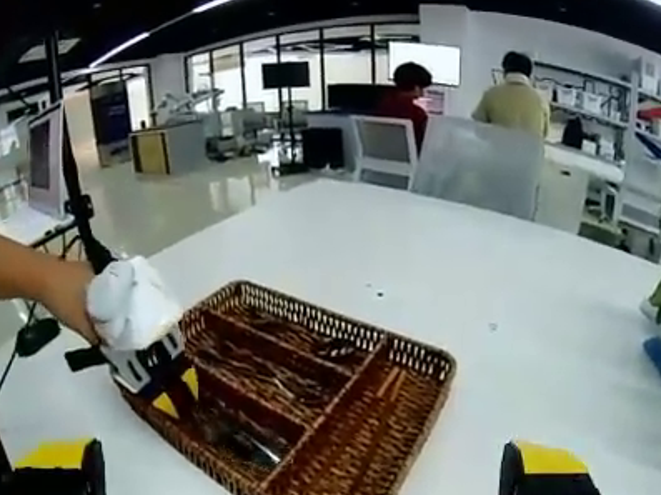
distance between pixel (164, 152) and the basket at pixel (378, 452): 5.24 metres
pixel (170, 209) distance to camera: 3.53 metres
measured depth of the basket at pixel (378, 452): 0.31 metres
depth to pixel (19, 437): 0.27 metres
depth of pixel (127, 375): 0.29 metres
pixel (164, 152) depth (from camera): 4.64 metres
